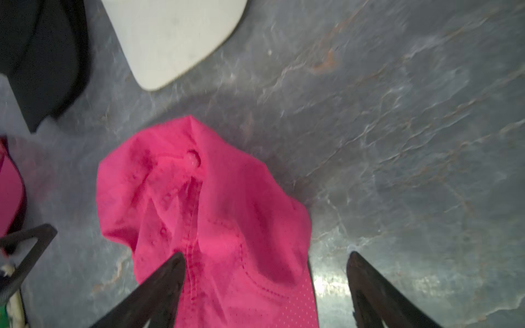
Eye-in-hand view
<question>how far left-right is the brim seen at (x=170, y=33) relative to the hand
(in centimetres) Roughly is fine. Use signs: + is left.</question>
<answer>+9</answer>
<question>which way in the cam pic up or down so the jaws face the brim seen at (x=170, y=33)</question>
<answer>up</answer>
<question>From the tips of the fingers, how far forward along the approach axis is the brim seen at (x=170, y=33)? (in centimetres) Roughly is fine.</question>
<answer>13</answer>
